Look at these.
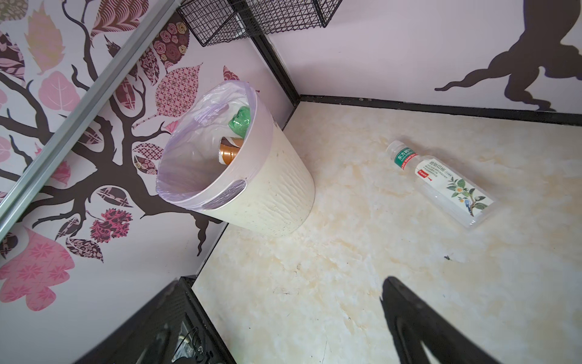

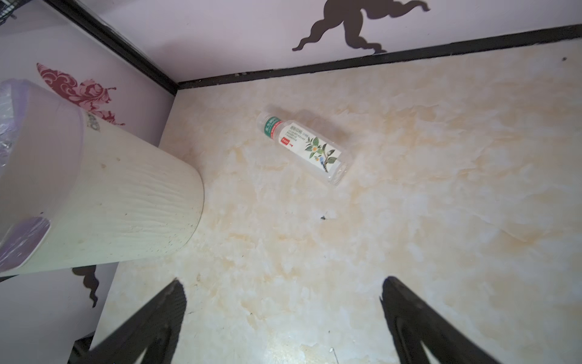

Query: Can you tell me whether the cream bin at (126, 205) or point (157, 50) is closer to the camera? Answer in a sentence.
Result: The nearer one is the cream bin at (126, 205).
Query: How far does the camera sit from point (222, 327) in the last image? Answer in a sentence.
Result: Point (222, 327) in the last image sits about 38.2 centimetres away.
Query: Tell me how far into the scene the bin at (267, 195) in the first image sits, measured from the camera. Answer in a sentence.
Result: That's 39.4 centimetres.
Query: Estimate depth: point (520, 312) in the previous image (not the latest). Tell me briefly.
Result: 29.6 centimetres or so.
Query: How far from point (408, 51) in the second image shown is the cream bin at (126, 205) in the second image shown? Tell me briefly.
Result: Straight line: 57.0 centimetres.
